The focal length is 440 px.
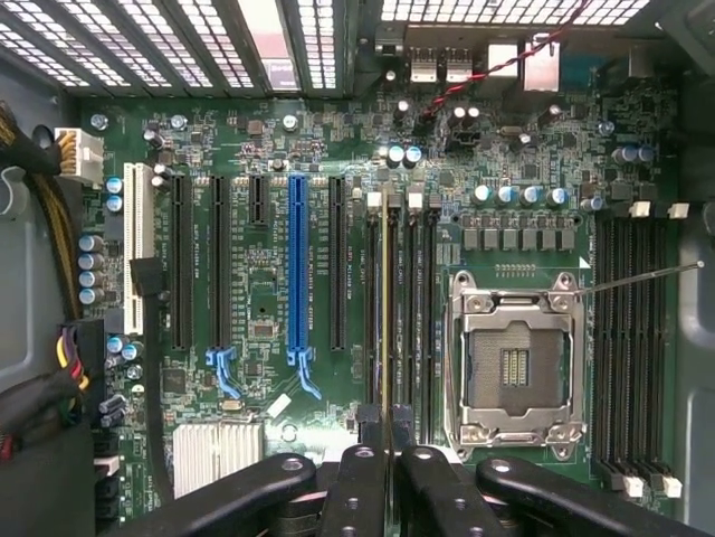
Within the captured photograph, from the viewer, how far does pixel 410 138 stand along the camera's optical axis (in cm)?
23.5

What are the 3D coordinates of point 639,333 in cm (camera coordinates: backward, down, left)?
(-23.6, 3.2, -15.4)

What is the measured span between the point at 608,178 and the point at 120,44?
0.245m

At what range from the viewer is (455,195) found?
0.774 ft

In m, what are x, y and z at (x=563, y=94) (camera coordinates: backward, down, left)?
(-0.237, -0.098, -0.113)

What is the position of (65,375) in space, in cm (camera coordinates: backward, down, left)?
(-18.0, 4.2, 12.0)

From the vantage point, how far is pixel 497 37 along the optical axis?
20.5 centimetres

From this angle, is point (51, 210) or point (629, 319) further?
point (629, 319)

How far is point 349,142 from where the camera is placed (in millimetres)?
234

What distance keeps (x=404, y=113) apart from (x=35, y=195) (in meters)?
0.184

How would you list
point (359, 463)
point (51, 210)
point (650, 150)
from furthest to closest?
1. point (650, 150)
2. point (51, 210)
3. point (359, 463)

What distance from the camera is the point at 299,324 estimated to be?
0.227m

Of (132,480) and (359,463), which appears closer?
(359,463)

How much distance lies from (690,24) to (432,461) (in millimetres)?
203

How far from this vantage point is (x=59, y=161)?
7.50 inches

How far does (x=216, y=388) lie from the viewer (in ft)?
0.771

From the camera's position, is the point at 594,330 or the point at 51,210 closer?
the point at 51,210

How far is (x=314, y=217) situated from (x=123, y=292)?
10.9 centimetres

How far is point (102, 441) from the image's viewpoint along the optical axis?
229 millimetres

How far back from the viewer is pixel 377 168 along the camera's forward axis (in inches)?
9.24

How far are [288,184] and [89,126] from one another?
0.111 meters

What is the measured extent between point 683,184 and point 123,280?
30.8 cm

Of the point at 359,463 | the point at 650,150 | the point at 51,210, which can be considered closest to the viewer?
the point at 359,463
